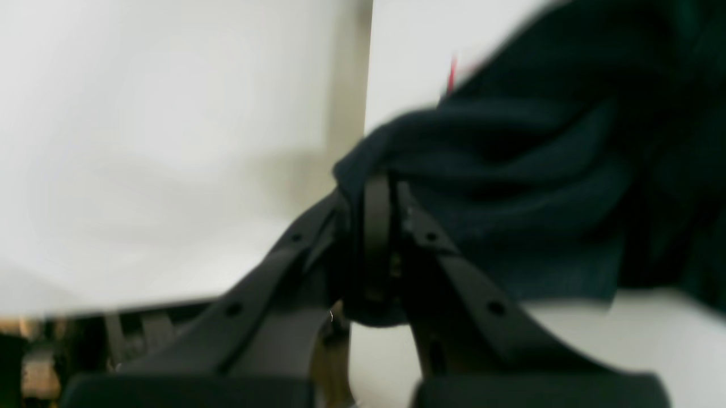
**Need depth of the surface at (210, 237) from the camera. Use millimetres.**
484 millimetres.

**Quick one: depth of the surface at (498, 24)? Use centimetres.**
39.2 centimetres.

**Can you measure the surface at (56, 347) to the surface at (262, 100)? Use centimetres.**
110.9 centimetres.

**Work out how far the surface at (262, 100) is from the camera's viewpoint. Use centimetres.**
49.9 centimetres.

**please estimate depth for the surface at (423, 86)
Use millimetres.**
447 millimetres.

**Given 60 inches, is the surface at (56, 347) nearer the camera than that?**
Yep.

